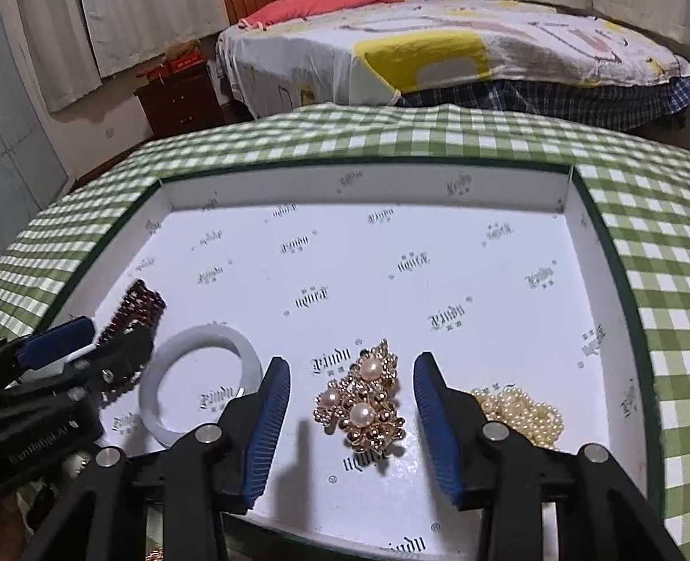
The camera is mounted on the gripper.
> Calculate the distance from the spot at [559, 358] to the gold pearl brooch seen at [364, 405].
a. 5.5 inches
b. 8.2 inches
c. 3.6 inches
c
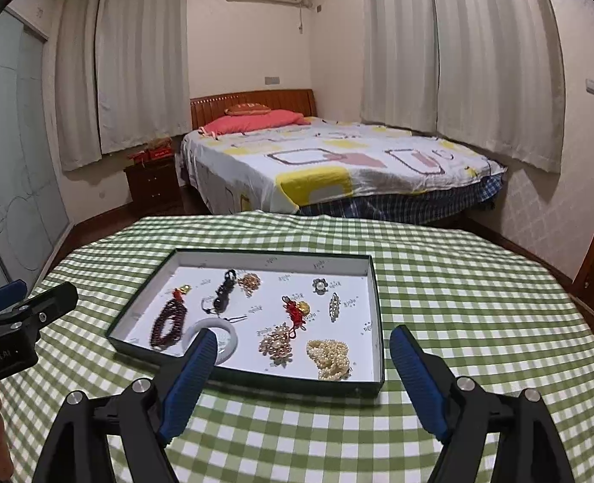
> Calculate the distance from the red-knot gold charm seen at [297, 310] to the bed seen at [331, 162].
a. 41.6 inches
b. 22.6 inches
b
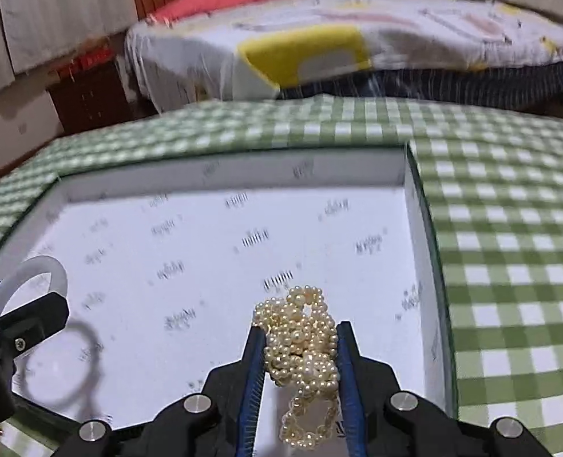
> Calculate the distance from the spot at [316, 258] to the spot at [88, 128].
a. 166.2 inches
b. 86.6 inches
b
